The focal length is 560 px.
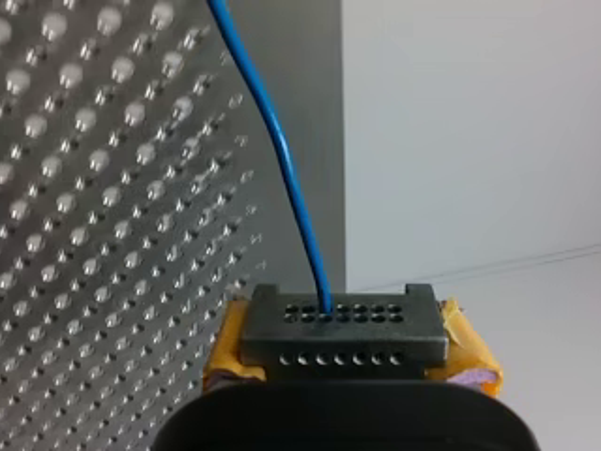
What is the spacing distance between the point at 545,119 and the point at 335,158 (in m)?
0.370

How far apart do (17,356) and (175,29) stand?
0.204m

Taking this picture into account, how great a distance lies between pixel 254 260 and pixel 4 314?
0.130 m

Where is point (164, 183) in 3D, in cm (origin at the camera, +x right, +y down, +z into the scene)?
(-6.4, -2.0, 27.2)

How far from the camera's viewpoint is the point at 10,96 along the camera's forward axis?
23.5 cm

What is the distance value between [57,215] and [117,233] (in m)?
0.028

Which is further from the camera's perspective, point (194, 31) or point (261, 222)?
point (261, 222)

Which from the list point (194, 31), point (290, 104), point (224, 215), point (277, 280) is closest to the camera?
point (194, 31)

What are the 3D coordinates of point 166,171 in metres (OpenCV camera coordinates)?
(-0.062, -0.025, 0.268)

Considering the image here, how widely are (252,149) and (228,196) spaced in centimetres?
2.8

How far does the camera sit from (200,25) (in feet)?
0.762

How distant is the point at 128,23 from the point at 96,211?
0.093 meters

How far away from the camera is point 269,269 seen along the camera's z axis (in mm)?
317

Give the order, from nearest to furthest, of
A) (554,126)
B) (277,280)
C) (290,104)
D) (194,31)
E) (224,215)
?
(194,31), (290,104), (224,215), (277,280), (554,126)

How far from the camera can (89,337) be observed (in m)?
0.322

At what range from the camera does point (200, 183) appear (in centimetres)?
27.4

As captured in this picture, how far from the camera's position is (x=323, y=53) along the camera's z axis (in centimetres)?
24.8

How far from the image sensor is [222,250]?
0.992 ft

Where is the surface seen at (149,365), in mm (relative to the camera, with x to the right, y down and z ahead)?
(-91, 84, 345)

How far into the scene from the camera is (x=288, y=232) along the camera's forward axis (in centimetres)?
30.4

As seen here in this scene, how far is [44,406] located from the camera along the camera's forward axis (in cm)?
35.0

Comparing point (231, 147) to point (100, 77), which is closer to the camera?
point (100, 77)

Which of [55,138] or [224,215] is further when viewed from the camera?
[224,215]
